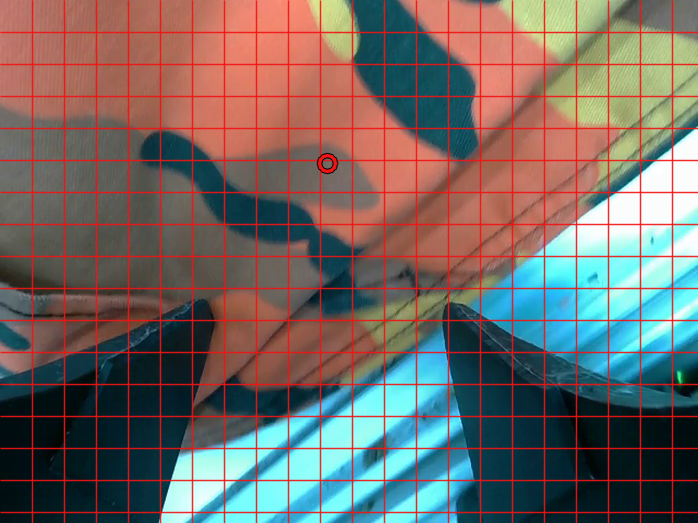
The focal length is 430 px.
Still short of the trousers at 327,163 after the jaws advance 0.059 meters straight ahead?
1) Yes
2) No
2) No
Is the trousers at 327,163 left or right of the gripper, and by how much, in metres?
0.001 meters right
